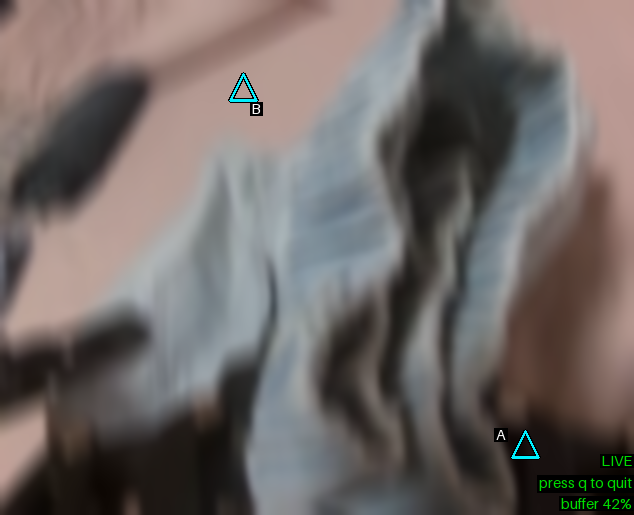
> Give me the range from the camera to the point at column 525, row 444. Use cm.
7.0
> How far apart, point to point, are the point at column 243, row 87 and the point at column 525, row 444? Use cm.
44.5
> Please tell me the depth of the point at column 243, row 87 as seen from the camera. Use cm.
44.5
